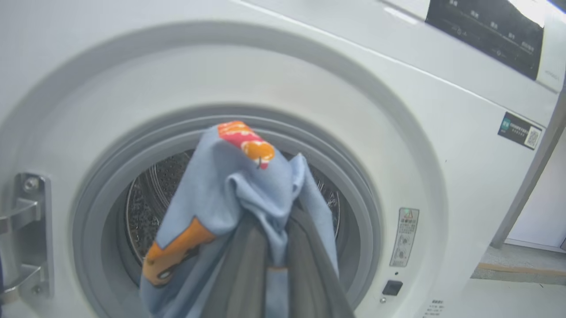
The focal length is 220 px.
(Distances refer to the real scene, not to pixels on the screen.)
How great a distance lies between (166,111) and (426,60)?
226mm

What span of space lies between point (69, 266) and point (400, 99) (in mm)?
356

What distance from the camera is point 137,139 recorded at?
17.8cm

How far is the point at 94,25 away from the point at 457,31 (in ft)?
0.967

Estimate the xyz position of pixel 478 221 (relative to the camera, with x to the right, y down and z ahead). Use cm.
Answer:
(23.0, 8.1, 24.5)

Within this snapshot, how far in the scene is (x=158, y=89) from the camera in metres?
0.169

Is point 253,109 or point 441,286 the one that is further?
point 441,286

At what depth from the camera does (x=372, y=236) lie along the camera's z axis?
24.2cm

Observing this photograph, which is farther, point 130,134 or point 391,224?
point 391,224

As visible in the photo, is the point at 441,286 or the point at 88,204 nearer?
the point at 88,204

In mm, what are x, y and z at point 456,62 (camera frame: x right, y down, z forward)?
(158, -81, 191)

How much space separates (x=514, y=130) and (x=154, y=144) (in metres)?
0.354

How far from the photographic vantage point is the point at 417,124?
19.9cm

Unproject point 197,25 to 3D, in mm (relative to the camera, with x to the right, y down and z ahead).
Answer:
(-60, -91, 154)

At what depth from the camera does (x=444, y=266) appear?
257 mm

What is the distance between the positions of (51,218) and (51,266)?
58 mm

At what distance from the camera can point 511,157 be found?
8.90 inches

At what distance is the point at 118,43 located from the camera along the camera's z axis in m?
0.150

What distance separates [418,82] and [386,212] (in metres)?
0.139

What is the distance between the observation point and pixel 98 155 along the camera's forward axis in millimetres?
179

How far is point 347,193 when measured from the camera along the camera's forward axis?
222 mm
